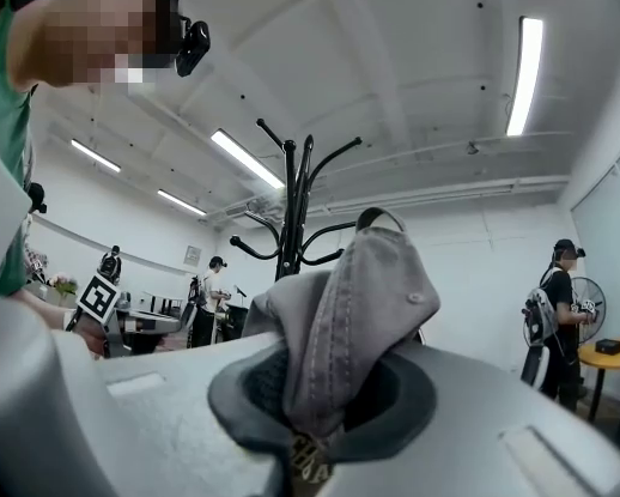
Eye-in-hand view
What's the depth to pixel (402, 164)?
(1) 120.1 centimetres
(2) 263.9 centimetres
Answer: 2
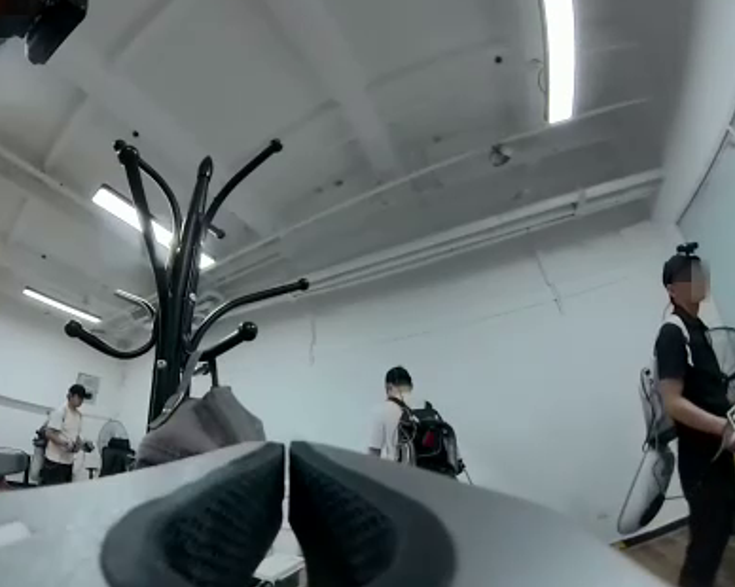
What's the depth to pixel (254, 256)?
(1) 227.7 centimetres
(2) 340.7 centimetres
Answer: 2
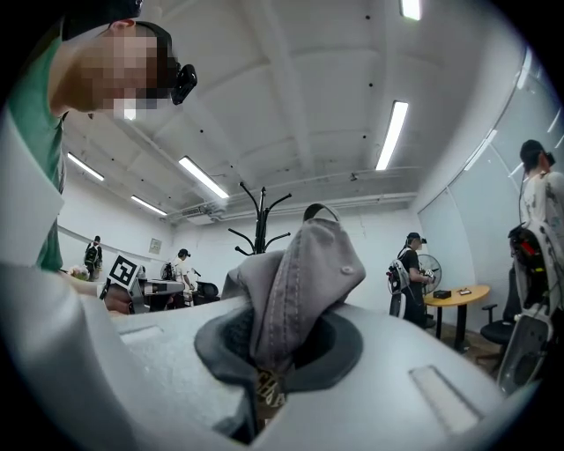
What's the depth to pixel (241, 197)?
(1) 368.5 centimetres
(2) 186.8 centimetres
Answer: 1
